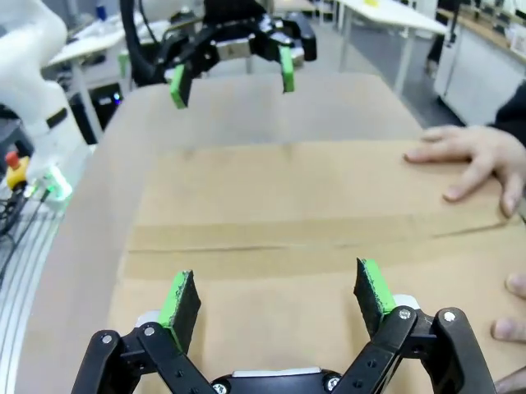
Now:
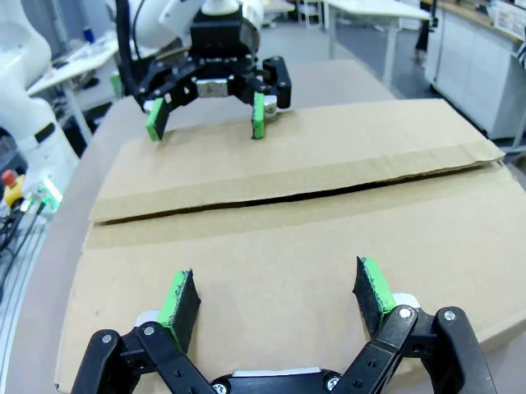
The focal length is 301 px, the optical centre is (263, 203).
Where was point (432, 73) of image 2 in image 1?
[442, 86]
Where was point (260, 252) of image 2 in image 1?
[313, 300]
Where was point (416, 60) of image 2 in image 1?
[426, 70]
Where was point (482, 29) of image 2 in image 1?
[497, 50]
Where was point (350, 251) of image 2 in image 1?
hidden
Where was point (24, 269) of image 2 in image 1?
[25, 258]
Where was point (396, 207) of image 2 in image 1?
[433, 261]
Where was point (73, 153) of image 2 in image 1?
[82, 140]
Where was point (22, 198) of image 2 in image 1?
[25, 182]
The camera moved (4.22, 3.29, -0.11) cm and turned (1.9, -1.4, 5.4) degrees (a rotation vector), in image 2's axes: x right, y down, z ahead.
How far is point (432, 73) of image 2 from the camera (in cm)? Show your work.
In image 1: (442, 86)
Lens distortion: too large to triangulate
Depth by eye ≈ 208.1 cm
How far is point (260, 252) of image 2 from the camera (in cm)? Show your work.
In image 1: (313, 300)
Lens distortion: small
With the camera's turn undone = (313, 300) rotated by (-1.9, 1.4, -5.4) degrees = (331, 306)
Parallax in x = 331 - 260 = 71 px
Pixels from centre = 331 - 263 = 68 px
Depth = (focal length · move right - pixels from centre · move ahead) / parallax = (301 · 4.22 - 68 · (-0.11)) / 71 = (1270.22 - (-7.48)) / 71 = 1277.7 / 71 = 18.0 cm
